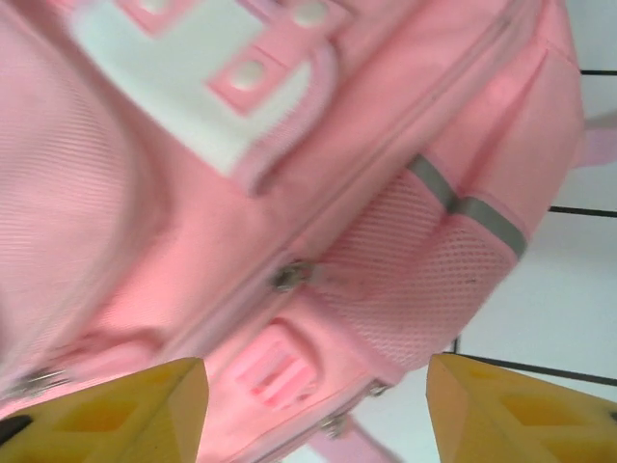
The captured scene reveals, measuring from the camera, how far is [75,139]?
0.151 meters

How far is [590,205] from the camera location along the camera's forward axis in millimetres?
239

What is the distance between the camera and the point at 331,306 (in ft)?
0.529

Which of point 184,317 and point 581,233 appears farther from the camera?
point 581,233

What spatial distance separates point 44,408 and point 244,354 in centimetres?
9.7

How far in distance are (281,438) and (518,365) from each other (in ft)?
0.485

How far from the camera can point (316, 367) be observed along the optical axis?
165 mm

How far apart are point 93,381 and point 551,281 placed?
25.0 cm

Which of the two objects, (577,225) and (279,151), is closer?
(279,151)

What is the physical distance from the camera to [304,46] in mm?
138

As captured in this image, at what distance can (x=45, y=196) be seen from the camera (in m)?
0.148

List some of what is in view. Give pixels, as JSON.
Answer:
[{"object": "mesh side pocket", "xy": [424, 281]}, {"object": "backpack", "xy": [366, 144]}, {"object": "grey strip", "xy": [467, 206]}]

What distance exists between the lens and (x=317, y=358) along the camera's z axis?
165mm

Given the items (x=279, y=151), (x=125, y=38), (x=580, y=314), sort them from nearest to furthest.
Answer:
(x=279, y=151)
(x=125, y=38)
(x=580, y=314)

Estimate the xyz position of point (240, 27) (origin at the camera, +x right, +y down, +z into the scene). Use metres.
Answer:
(-0.026, -0.080, 0.146)

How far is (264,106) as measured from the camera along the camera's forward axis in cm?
13.7

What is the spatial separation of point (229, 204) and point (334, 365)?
0.083 m

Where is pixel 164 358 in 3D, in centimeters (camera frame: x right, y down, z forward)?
(-5.3, 4.5, 13.9)
